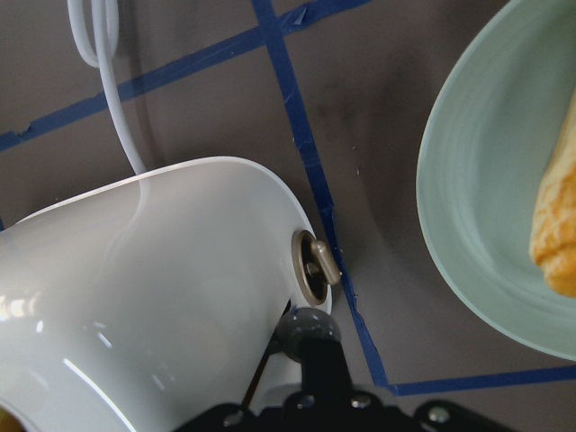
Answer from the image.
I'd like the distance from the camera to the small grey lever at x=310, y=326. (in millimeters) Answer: That's 163 mm.
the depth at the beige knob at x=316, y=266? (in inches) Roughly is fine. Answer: 8 in.
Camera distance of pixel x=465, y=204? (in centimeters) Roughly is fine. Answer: Close to 22 cm.
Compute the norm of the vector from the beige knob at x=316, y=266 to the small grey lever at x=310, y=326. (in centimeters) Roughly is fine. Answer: Looks like 5 cm.
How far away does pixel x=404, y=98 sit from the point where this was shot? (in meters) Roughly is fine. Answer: It's 0.22 m away.
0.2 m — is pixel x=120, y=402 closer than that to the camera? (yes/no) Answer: Yes.
